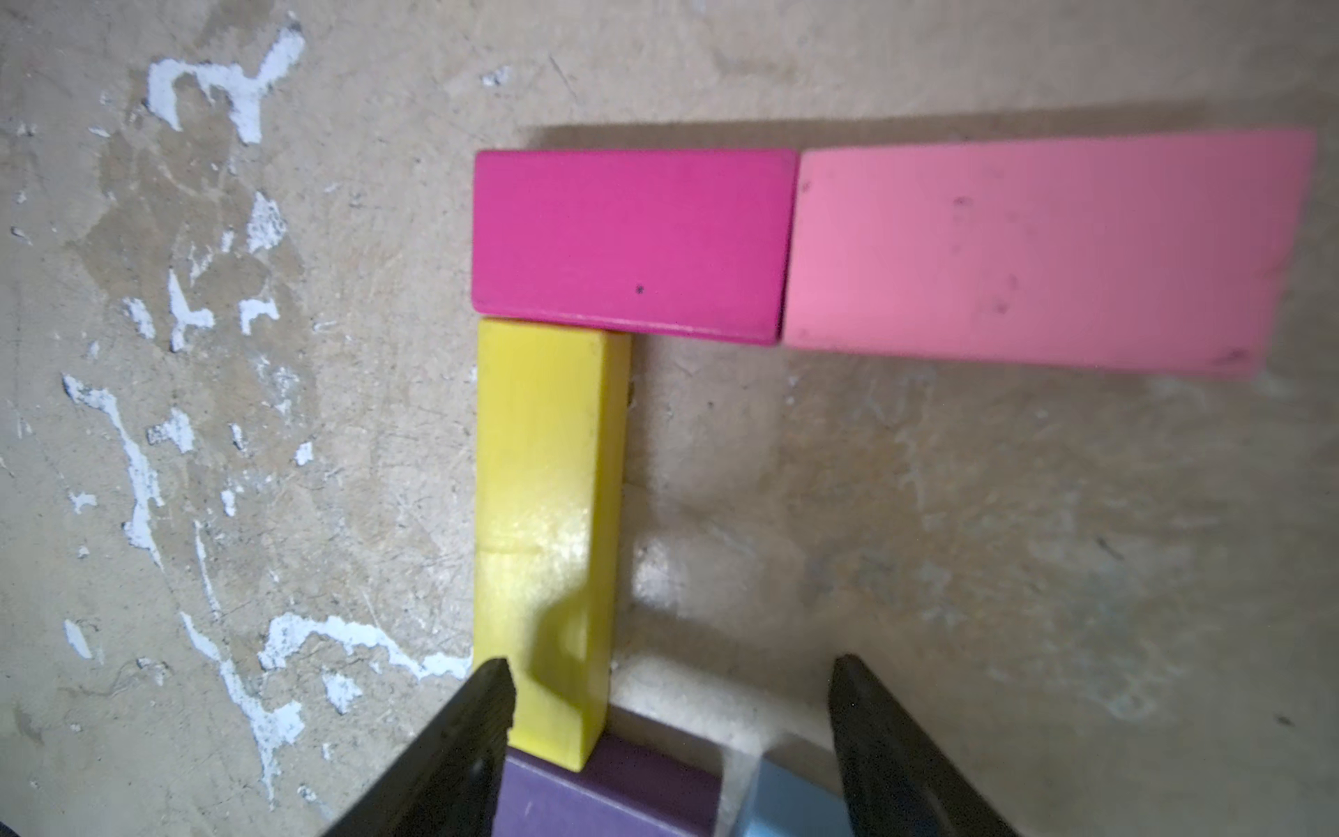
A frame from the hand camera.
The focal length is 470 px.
The length of the long yellow block at (542, 521) is about 88 mm.
Looking at the pink block at (1037, 249) and the long yellow block at (542, 521), what sits nearer the lens is the pink block.
For the long yellow block at (542, 521), the width is 31 mm.
The range from the camera to the magenta block at (629, 242) is 82 mm.
